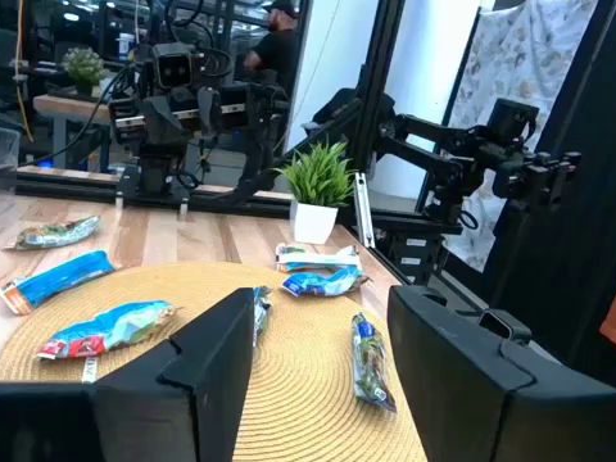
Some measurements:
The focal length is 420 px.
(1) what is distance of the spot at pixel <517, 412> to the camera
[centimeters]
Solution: Around 5.8 centimeters.
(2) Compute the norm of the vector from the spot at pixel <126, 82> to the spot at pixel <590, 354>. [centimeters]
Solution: Around 218.9 centimeters.
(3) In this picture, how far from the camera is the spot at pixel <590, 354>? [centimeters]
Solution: Around 192.5 centimeters.
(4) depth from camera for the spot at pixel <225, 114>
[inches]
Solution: Around 22.6 inches.
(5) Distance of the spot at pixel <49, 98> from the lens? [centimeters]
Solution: Around 173.4 centimeters.
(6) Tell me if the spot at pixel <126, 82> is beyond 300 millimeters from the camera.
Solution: Yes.
